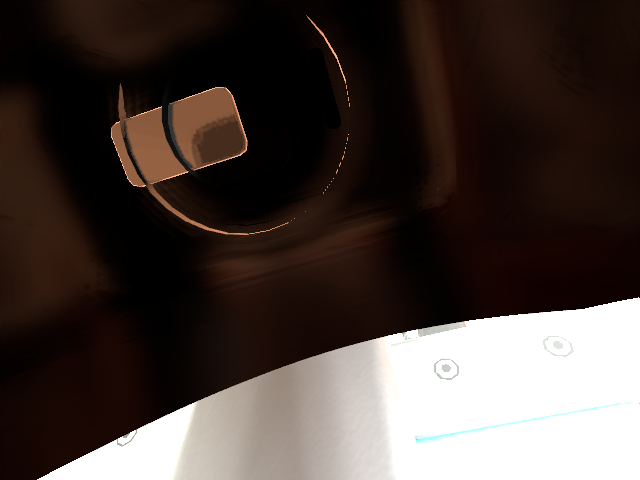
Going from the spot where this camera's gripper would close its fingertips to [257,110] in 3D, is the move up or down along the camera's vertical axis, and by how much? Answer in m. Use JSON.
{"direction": "up", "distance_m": 0.020}

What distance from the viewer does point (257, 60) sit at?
5.6 centimetres

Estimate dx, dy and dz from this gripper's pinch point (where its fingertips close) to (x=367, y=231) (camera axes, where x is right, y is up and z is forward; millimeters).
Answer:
(4, -1, -105)

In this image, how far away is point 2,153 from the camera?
2.03 inches

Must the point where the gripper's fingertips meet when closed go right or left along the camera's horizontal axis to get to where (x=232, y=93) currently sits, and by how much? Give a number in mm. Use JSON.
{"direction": "left", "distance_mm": 19}

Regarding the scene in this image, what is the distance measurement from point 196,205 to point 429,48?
47 mm

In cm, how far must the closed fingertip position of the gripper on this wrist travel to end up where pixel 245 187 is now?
10.0

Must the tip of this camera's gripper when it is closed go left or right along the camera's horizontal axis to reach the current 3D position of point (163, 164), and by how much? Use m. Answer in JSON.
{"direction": "left", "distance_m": 0.033}

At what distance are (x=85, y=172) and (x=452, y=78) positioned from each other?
6.5 centimetres

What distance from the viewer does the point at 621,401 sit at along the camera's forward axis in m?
0.05

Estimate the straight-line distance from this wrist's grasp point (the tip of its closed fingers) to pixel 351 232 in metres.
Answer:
0.10

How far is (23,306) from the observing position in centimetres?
4.8

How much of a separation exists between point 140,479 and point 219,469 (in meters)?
0.04

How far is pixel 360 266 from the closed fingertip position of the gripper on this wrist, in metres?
0.12

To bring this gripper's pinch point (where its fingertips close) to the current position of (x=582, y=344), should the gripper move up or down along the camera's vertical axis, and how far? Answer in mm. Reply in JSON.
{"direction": "down", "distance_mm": 22}

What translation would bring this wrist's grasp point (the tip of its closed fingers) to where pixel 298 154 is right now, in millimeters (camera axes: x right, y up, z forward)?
(-8, 13, -100)

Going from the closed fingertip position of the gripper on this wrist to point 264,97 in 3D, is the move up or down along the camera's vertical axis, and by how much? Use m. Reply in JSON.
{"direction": "up", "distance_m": 0.023}

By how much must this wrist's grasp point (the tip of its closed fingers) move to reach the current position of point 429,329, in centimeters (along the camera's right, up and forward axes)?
(2.4, -2.6, -7.3)

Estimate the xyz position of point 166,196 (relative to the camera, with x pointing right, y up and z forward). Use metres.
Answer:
(-0.029, 0.008, 0.063)

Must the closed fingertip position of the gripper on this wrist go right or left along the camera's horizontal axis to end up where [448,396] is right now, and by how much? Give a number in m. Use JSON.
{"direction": "right", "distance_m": 0.019}
